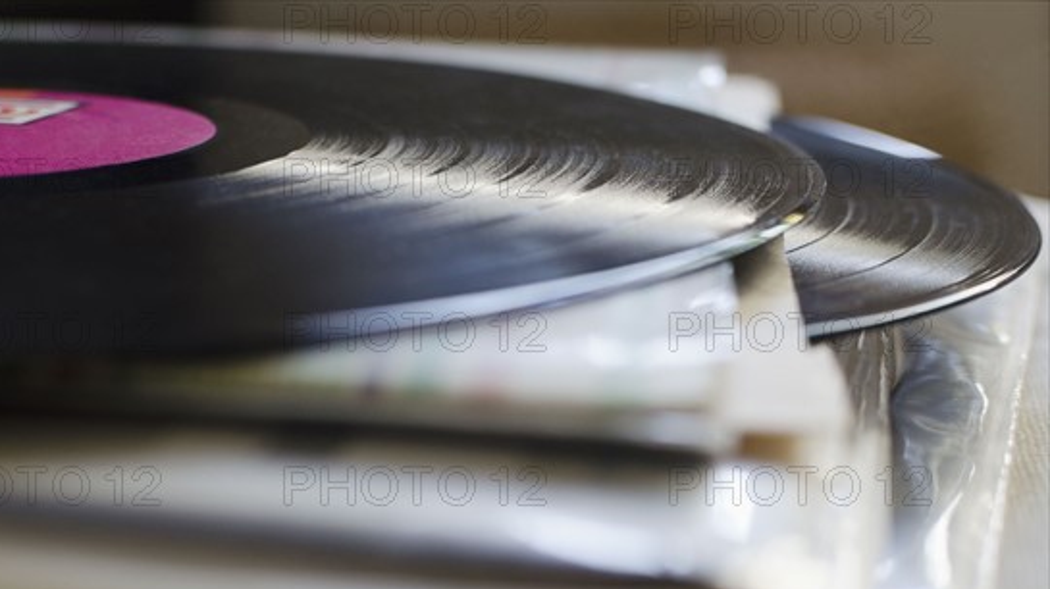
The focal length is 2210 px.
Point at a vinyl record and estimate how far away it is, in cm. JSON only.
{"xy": [898, 231], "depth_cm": 37.0}
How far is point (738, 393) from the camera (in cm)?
26.2
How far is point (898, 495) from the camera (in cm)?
29.6
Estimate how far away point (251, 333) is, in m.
0.267
